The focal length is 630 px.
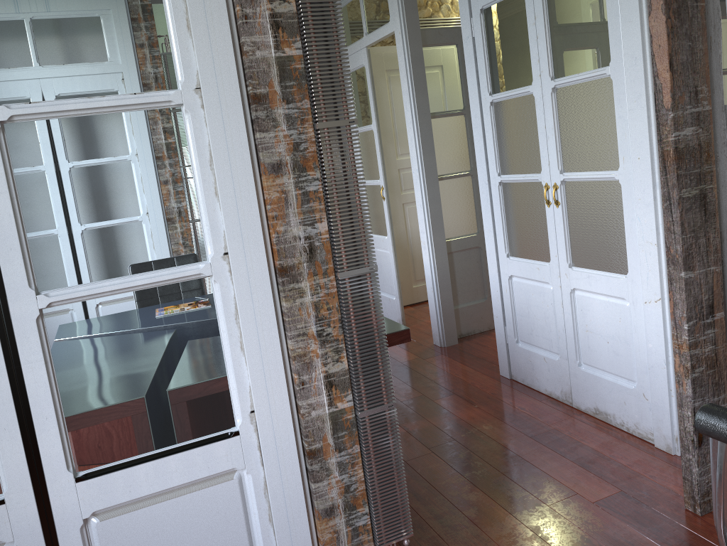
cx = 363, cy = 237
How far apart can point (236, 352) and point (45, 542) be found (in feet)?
2.03

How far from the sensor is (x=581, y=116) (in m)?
2.78

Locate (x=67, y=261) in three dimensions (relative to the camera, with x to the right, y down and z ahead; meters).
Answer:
(-0.70, 0.06, 1.48)

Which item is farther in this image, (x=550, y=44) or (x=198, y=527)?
(x=550, y=44)

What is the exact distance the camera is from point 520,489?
2.51 metres

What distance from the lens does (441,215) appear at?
169 inches

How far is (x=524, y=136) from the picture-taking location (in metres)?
3.18

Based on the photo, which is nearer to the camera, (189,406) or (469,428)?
(189,406)

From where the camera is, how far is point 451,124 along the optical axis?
4.41m

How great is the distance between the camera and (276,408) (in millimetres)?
1677

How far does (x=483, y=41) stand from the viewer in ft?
10.9

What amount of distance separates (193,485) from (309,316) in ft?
1.74

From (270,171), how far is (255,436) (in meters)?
0.70

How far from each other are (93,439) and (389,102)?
172 inches

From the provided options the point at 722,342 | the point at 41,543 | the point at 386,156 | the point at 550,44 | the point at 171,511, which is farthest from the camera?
the point at 386,156

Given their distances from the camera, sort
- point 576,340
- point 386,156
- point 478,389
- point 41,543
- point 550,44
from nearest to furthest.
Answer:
point 41,543, point 550,44, point 576,340, point 478,389, point 386,156

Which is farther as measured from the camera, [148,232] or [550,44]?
[550,44]

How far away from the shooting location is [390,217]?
16.0 feet

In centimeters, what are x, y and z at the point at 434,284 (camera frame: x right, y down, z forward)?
(49, 32, 435)

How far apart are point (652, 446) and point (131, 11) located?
2589 millimetres

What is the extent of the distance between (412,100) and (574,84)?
5.04 feet

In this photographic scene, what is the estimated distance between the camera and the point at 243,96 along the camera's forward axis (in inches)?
63.0

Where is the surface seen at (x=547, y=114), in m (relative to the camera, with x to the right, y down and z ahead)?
(0.87, -0.58, 2.97)
